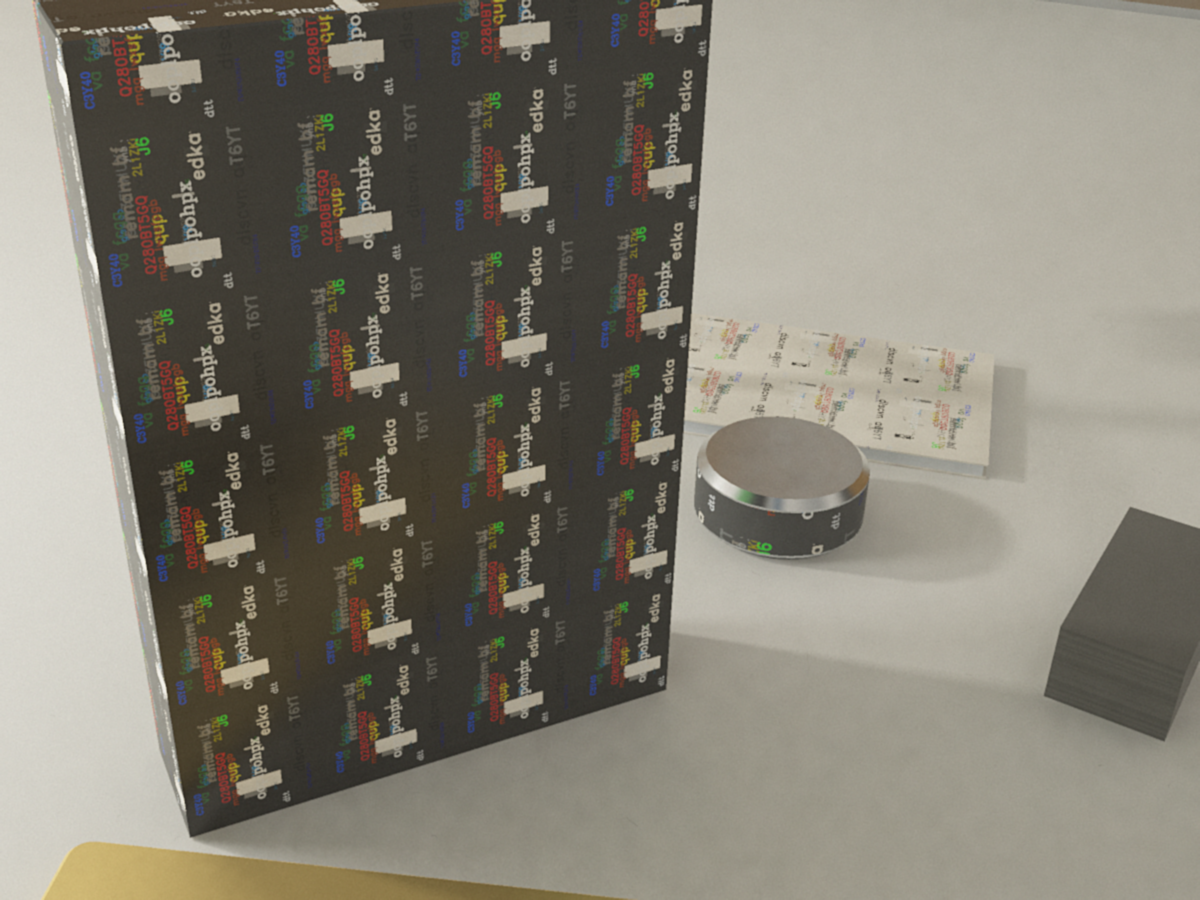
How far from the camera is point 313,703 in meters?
0.55

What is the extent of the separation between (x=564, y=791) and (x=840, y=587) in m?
0.19

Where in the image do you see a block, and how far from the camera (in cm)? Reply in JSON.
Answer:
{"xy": [1134, 628], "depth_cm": 62.1}

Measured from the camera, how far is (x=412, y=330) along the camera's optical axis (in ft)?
1.62

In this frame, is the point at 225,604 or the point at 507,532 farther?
the point at 507,532

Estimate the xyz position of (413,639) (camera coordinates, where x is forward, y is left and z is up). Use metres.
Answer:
(0.559, 0.070, -0.071)

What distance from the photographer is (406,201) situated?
46.9 cm

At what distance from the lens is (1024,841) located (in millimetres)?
569

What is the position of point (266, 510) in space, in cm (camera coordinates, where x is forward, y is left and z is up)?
(50.2, 11.2, -2.0)

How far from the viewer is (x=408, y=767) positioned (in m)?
0.59

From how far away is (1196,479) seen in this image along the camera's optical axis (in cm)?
79.3

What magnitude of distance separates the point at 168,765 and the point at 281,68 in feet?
0.93

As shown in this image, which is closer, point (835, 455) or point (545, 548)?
point (545, 548)

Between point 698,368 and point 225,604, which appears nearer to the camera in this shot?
point 225,604

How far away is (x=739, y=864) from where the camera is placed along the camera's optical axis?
1.822ft

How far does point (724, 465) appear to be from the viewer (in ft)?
2.38

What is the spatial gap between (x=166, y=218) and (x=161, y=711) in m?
0.20

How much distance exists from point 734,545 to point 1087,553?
17.4 centimetres
